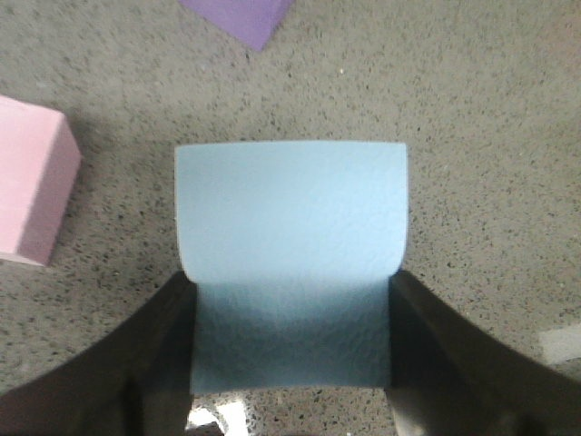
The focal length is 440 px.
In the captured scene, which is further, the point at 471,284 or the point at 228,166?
the point at 471,284

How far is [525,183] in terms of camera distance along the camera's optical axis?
1.064 feet

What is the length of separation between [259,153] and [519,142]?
290 millimetres

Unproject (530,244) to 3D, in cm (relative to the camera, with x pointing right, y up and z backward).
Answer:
(16.7, -3.3, -31.2)

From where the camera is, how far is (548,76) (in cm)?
35.8

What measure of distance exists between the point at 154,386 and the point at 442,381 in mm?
51

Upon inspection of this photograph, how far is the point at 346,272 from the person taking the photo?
10.6cm

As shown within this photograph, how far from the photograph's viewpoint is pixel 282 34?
0.295m

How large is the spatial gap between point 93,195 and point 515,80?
311 millimetres

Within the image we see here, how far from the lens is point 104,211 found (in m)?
0.237

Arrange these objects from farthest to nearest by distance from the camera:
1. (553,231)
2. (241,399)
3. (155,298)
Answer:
1. (553,231)
2. (241,399)
3. (155,298)

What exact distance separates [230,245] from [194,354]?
2.7cm

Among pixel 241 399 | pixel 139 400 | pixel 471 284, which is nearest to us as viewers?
pixel 139 400

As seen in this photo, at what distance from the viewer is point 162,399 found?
8.4 cm

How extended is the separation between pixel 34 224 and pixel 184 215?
0.372 feet

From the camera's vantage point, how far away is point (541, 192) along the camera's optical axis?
0.327 metres

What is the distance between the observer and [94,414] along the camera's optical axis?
6.1cm

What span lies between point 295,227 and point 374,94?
22.2 cm

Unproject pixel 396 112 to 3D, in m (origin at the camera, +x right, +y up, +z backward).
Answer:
(0.072, 0.059, -0.307)

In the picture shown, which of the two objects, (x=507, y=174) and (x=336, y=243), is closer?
(x=336, y=243)

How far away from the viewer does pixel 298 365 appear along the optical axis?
10.5cm

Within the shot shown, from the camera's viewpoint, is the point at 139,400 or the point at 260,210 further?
the point at 260,210

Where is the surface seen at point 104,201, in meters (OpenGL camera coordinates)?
(-0.099, -0.002, -0.238)
